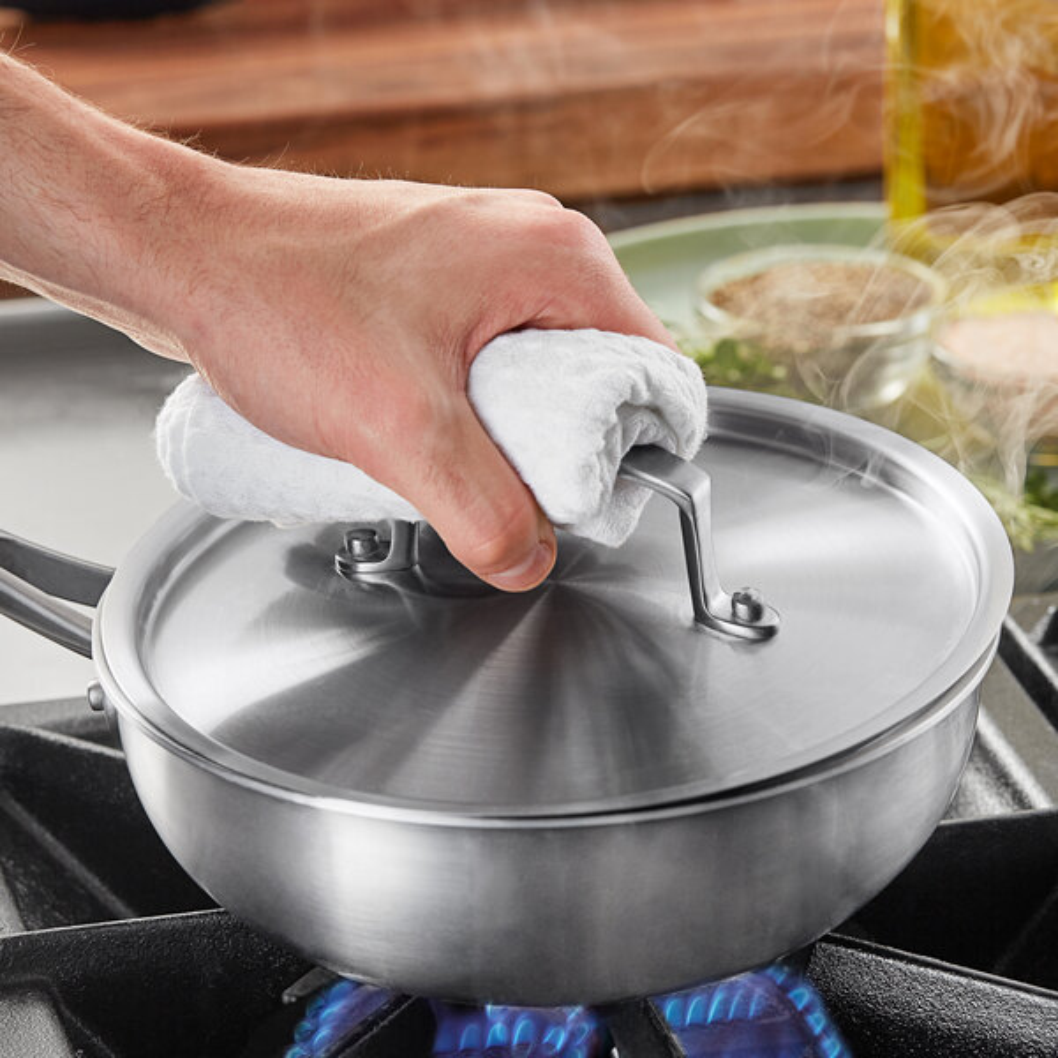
If you stretched a string from the white cloth towel located at column 512, row 399 straight to the small glass bowl located at column 840, row 344, how long would it be? In inches, please. roughly 12.6 in
depth from camera for the stainless steel lid
In inches, please. roughly 24.3 in
Which sits further from the lens, the small glass bowl located at column 840, row 344 or the green plate located at column 727, row 235? the green plate
I need the depth offset of point column 524, row 108 relative to the white cloth towel located at column 512, row 399, please. In inches, please. roughly 30.4 in
Can you tell how far point column 632, row 563 is from the camera? In inches, please. roughly 25.4 in
Estimate the real-world distance between the stainless steel lid located at column 577, row 637 and the green plate located at column 727, row 235. In inches, please. roughly 19.2 in
How far does point column 524, row 108 sit from point column 632, row 563? In inches, please. roughly 30.1 in
